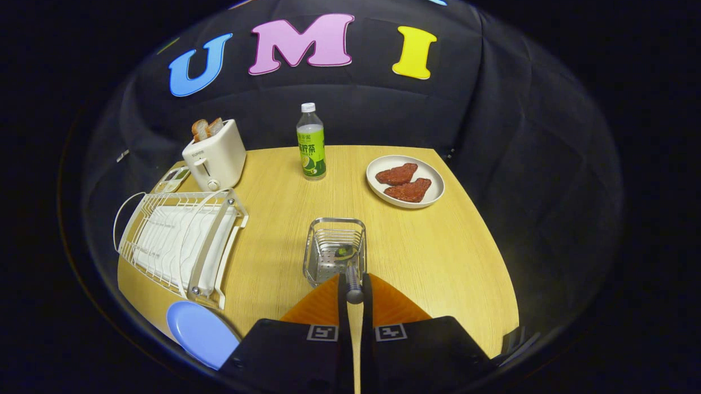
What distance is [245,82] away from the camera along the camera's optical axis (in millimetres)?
439

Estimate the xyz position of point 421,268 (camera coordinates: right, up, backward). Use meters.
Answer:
(0.119, -0.138, -0.274)

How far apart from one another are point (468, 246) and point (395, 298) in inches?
11.49

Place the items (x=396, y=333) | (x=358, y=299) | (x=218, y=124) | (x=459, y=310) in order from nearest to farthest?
(x=396, y=333) → (x=358, y=299) → (x=459, y=310) → (x=218, y=124)

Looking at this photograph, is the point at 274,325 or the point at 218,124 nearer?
the point at 274,325

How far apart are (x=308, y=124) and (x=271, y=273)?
1.097ft

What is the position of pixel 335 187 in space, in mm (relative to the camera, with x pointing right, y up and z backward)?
(-35, 26, -435)

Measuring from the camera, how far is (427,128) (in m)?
0.694

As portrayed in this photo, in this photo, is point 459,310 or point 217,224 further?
point 217,224

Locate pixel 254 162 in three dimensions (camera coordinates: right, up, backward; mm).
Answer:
(-304, 127, -526)

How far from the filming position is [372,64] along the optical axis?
1.543 feet

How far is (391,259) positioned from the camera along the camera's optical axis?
0.290 metres

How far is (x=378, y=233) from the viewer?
33.5 centimetres

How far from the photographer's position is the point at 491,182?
628mm

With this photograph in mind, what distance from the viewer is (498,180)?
1.931ft

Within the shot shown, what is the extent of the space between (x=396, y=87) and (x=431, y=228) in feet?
1.871

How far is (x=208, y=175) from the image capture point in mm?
354

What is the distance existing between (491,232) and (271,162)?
0.936 m

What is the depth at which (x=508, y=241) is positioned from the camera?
0.548 m

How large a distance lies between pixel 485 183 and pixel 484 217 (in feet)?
0.602

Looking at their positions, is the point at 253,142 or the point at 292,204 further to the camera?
the point at 253,142

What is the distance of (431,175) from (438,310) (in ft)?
1.203

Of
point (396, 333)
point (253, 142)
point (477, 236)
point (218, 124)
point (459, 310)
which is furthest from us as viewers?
point (253, 142)
